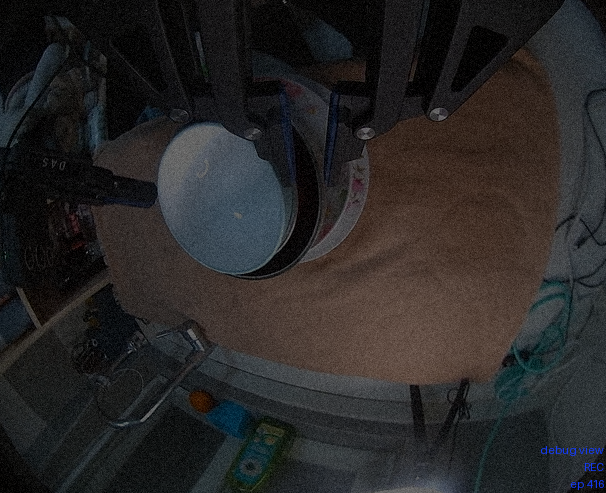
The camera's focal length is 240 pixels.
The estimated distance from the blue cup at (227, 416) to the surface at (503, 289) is 586 millimetres.
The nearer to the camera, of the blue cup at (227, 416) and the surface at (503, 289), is the surface at (503, 289).
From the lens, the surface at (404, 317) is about 268 millimetres away.
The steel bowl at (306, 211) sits 148 millimetres from the camera.
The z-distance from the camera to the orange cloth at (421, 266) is 234 millimetres.
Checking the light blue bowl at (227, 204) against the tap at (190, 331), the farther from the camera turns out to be the tap.
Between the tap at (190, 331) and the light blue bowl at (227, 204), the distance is 357 millimetres.
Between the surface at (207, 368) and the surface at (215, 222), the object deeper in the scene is the surface at (207, 368).
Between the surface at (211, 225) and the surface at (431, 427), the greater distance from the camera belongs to the surface at (431, 427).
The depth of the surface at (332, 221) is 197 millimetres.
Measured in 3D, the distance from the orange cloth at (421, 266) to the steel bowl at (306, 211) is 158 millimetres.
